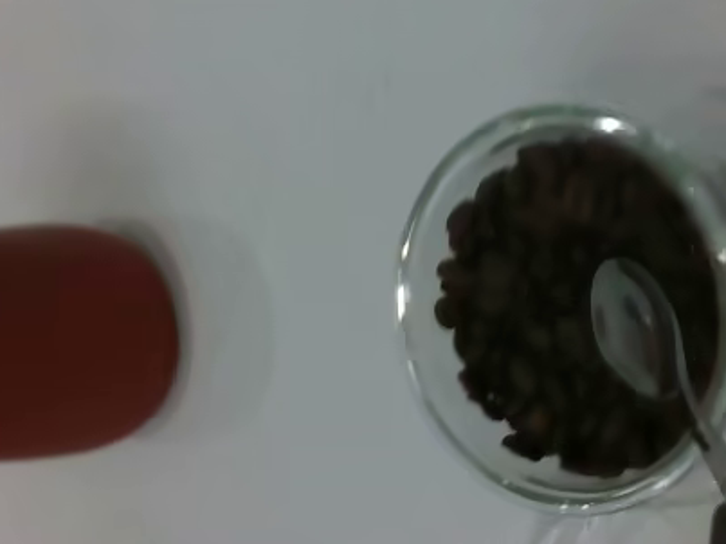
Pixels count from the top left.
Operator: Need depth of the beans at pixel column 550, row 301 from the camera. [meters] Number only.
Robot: 0.244
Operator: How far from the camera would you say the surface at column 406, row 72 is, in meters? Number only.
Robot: 0.357
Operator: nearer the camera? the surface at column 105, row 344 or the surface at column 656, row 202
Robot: surface at column 656, row 202
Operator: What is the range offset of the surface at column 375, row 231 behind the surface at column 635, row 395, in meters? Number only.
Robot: 0.137
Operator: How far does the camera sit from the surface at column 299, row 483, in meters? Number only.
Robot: 0.396
